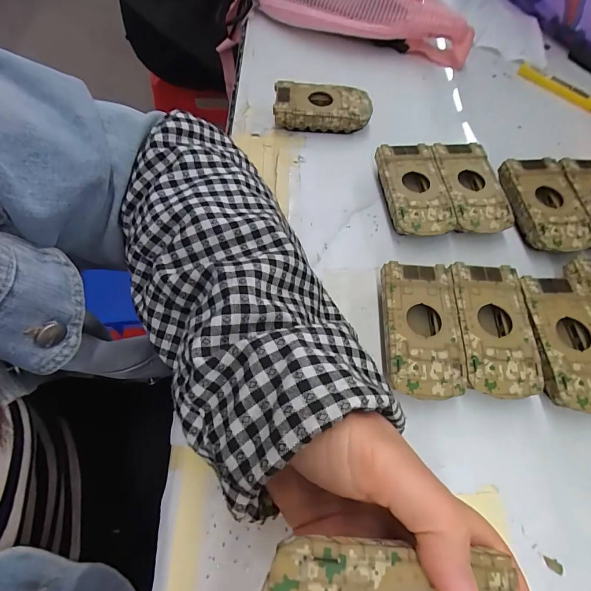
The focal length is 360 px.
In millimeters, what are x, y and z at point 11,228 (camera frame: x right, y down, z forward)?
(-166, -39, 207)

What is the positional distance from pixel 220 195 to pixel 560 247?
272 millimetres

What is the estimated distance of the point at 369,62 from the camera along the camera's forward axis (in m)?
0.45

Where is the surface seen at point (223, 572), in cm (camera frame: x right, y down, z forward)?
(-4.0, 15.2, 19.7)

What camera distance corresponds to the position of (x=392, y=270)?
0.26m

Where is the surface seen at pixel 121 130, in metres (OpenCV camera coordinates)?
(-0.115, -0.109, 0.233)

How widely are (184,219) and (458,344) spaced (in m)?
0.20

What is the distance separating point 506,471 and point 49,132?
1.127 ft

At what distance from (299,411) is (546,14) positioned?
0.62 m

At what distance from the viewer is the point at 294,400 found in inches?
5.57

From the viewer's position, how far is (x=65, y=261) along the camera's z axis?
0.23 m

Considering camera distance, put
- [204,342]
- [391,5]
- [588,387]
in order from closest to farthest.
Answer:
[204,342] < [588,387] < [391,5]

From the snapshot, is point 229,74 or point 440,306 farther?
point 229,74

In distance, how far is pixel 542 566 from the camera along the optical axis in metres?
0.21

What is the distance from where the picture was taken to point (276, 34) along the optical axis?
443mm

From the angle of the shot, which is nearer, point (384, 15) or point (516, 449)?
point (516, 449)

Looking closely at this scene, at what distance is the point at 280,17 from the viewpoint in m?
0.44

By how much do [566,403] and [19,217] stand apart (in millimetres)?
351

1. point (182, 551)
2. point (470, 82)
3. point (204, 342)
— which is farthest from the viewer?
point (470, 82)

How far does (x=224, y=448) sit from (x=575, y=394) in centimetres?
22.7

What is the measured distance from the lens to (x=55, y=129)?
0.20 meters

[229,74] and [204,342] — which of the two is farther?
[229,74]

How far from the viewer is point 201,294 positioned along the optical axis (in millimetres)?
198
